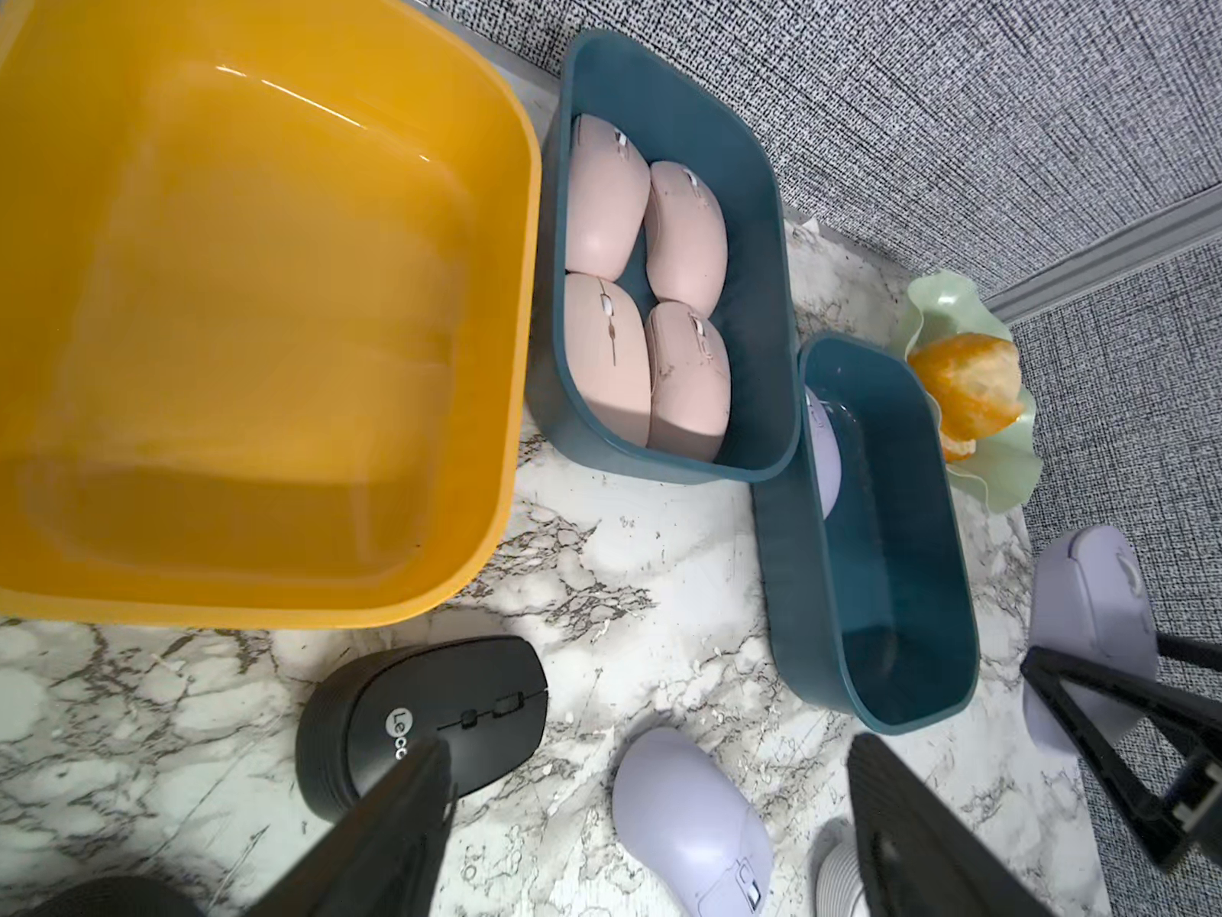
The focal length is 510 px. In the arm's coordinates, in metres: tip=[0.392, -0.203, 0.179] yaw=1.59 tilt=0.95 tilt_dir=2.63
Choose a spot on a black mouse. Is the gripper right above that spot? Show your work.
Black mouse: at (463, 692)
Going straight down, the gripper lands at: (444, 696)
Gap right in the image: about 0.008 m
Gap up in the image: about 0.001 m
Image right, in the arm's axes = (cos(yaw), sin(yaw)) = (cos(1.59), sin(1.59)) = (-0.019, 1.000)
Image up, in the arm's axes = (-sin(yaw), cos(yaw)) = (-1.000, -0.019)
Move = gap right * image right + gap up * image up = 0.008 * (-0.019, 1.000) + 0.001 * (-1.000, -0.019) = (-0.001, 0.008) m
Target = tip + move = (0.392, -0.203) + (-0.001, 0.008) = (0.391, -0.195) m
Distance to move = sqrt((-0.001)^2 + 0.008^2) = 0.008 m
Lined up (within 0.02 m)? 0.008 < 0.02, so yes
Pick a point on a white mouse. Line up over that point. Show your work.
White mouse: at (687, 823)
Going straight down, the gripper lands at: (444, 696)
Gap right in the image: about 0.118 m
Gap up in the image: about -0.057 m
Image right, in the arm's axes = (cos(yaw), sin(yaw)) = (cos(1.59), sin(1.59)) = (-0.019, 1.000)
Image up, in the arm's axes = (-sin(yaw), cos(yaw)) = (-1.000, -0.019)
Move = gap right * image right + gap up * image up = 0.118 * (-0.019, 1.000) + (-0.057) * (-1.000, -0.019) = (0.055, 0.119) m
Target = tip + move = (0.392, -0.203) + (0.055, 0.119) = (0.447, -0.084) m
Distance to move = sqrt(0.055^2 + 0.119^2) = 0.131 m
Lined up before the move (within 0.02 m)? 0.131 >= 0.02, so no
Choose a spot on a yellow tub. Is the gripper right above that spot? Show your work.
Yellow tub: at (214, 231)
Going straight down, the gripper lands at: (444, 696)
Gap right in the image: about -0.105 m
Gap up in the image: about 0.172 m
Image right, in the arm's axes = (cos(yaw), sin(yaw)) = (cos(1.59), sin(1.59)) = (-0.019, 1.000)
Image up, in the arm's axes = (-sin(yaw), cos(yaw)) = (-1.000, -0.019)
Move = gap right * image right + gap up * image up = -0.105 * (-0.019, 1.000) + 0.172 * (-1.000, -0.019) = (-0.170, -0.108) m
Target = tip + move = (0.392, -0.203) + (-0.170, -0.108) = (0.222, -0.311) m
Distance to move = sqrt((-0.170)^2 + (-0.108)^2) = 0.201 m
Lined up (within 0.02 m)? 0.201 >= 0.02, so no
